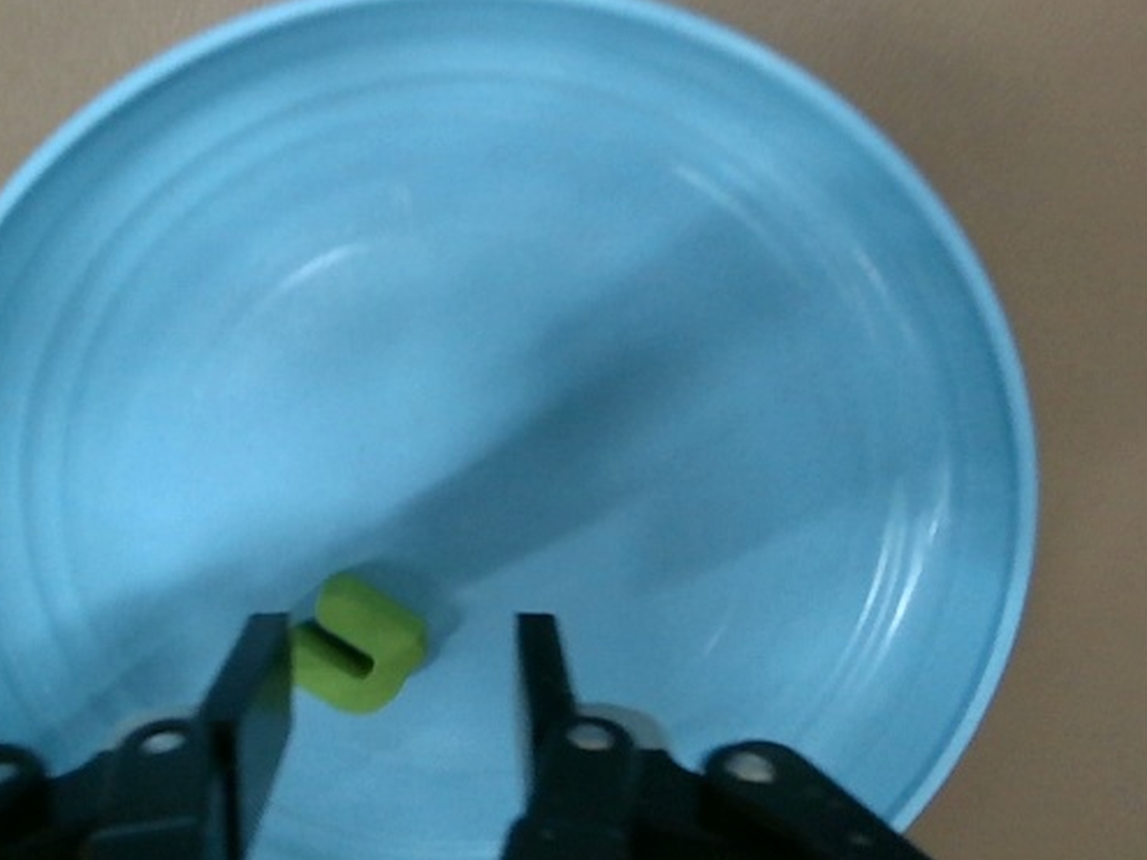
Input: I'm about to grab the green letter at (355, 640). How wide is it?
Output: 2.1 cm
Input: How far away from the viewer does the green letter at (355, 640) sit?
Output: 17.1 cm
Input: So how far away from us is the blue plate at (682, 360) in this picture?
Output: 16.7 cm
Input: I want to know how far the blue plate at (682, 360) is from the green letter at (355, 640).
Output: 8.2 cm
